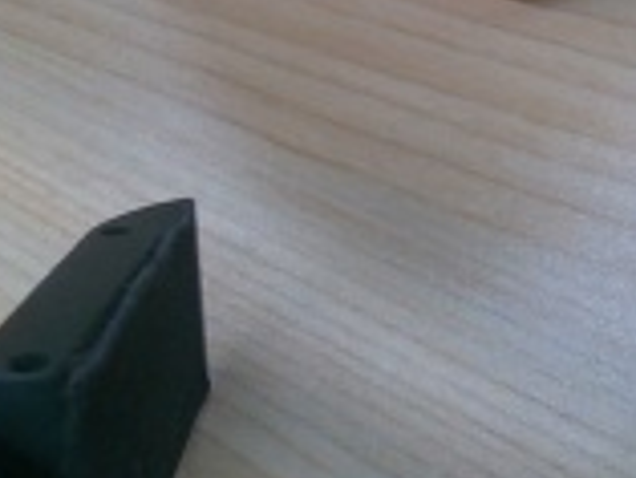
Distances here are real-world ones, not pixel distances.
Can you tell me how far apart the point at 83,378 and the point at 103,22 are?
0.088m

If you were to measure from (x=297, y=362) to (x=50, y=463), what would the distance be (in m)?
0.049

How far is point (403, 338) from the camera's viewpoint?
11.0 centimetres

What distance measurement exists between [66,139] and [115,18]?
23 mm

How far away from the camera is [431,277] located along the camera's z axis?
0.113 m

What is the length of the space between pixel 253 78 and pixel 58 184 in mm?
31

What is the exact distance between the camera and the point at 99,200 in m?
0.124

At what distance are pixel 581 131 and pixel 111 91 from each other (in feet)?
0.224

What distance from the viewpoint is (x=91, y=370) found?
65 mm

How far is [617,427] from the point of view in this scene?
4.02 inches

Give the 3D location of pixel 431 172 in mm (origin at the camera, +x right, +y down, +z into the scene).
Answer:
(16, -9, 120)

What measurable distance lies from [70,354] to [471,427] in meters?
0.055

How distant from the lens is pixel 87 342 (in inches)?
2.63

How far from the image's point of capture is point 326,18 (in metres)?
0.135

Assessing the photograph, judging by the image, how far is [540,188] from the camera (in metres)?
0.117

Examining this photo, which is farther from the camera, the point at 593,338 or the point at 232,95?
the point at 232,95

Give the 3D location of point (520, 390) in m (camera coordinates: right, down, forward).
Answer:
(0.025, 0.018, 0.105)

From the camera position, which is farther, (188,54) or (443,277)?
(188,54)

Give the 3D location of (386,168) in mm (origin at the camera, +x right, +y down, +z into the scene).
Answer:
(10, -10, 121)

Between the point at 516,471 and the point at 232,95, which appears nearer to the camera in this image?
the point at 516,471

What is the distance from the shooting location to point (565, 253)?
0.113 meters
